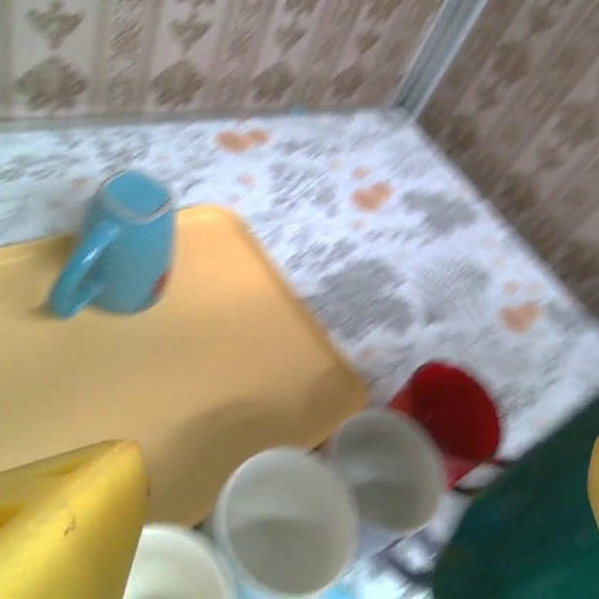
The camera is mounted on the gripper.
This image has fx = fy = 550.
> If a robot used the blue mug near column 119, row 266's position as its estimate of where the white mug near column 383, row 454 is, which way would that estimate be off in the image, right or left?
left
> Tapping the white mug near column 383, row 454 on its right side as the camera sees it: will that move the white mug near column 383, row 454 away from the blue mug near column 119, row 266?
no
